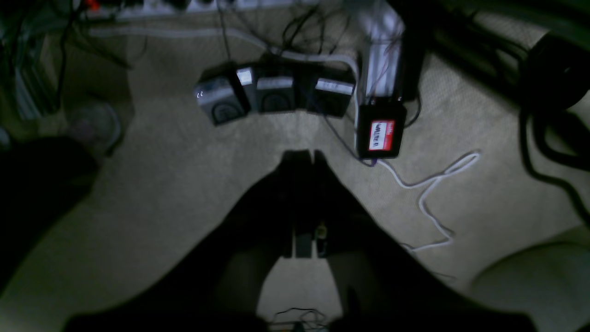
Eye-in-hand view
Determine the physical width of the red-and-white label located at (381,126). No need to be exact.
5 cm
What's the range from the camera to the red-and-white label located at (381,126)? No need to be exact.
56 cm
